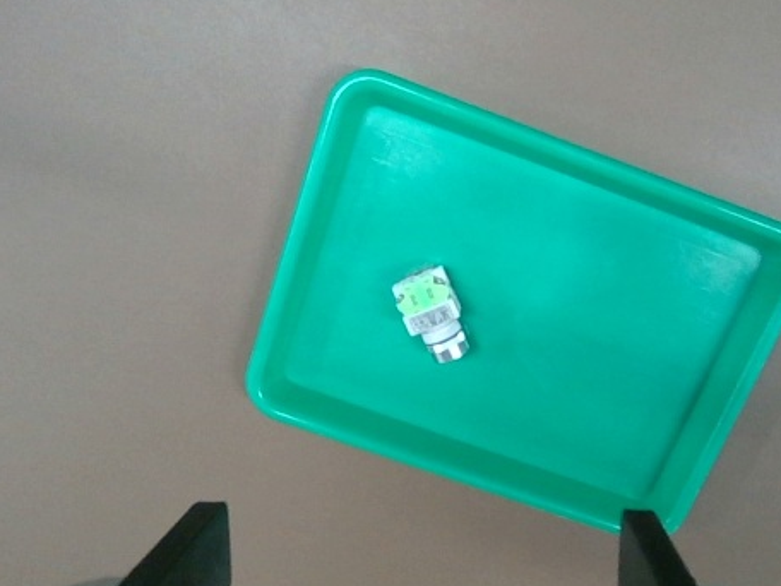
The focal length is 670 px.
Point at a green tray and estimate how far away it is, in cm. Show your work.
Location: (627, 298)
Edge pixels: (290, 232), (749, 388)
Size in the image = √((749 − 290)² + (388 − 232)²) = 485 px
True size ≈ 33.5 cm
Depth = focal length × true size / size in the image = 670 × 33.5 / 485 = 46.3 cm
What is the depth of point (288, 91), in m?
0.441
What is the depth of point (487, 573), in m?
0.537
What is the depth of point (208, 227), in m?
0.466
